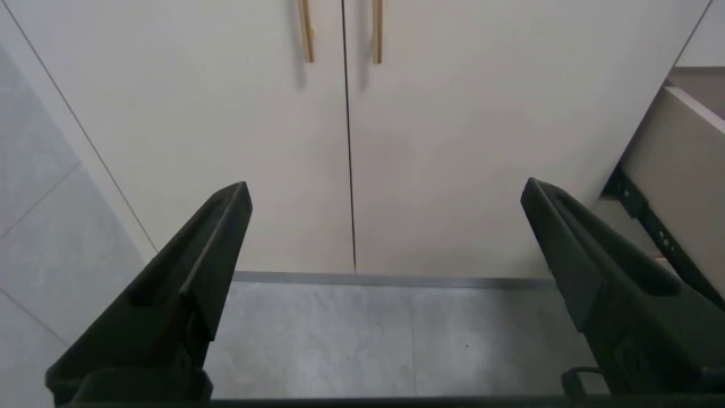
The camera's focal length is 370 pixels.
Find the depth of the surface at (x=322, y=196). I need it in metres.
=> 0.62 meters
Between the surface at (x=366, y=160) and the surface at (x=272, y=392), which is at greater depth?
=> the surface at (x=272, y=392)
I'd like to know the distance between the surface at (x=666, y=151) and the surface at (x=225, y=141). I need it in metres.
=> 0.62 meters
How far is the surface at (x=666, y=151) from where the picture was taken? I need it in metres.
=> 0.48 meters
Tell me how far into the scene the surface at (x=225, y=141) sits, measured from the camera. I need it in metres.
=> 0.54 meters
